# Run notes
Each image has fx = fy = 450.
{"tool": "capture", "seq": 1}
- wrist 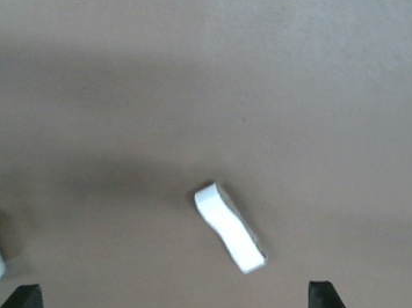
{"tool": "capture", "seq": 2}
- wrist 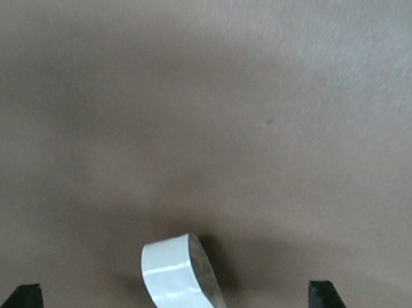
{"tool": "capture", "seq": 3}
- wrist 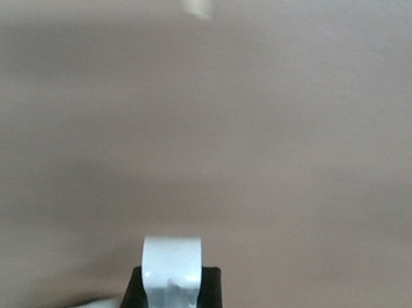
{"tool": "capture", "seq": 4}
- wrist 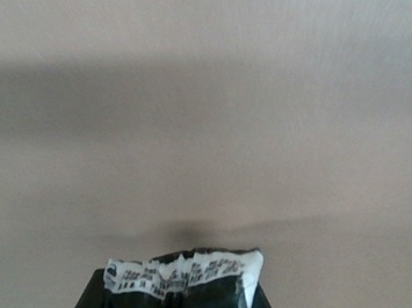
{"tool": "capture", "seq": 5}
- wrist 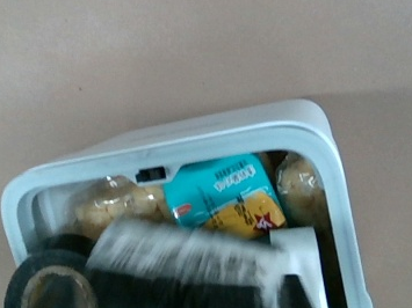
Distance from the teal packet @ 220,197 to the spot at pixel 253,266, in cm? The distance is about 3.6 cm.
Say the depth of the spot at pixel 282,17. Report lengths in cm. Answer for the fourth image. Estimated at 16.3 cm.
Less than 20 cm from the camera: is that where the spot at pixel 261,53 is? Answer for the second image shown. Yes
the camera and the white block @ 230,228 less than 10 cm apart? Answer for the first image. No
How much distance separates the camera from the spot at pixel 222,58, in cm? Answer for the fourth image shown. About 16.8 cm from the camera.
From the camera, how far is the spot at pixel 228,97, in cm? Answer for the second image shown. Around 15.8 cm.
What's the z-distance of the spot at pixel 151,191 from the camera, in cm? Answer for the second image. It's about 16.7 cm away.
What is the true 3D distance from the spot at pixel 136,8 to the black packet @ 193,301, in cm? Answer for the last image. The distance is about 18.9 cm.
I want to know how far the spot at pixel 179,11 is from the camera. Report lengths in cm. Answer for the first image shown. It's roughly 30.7 cm from the lens.
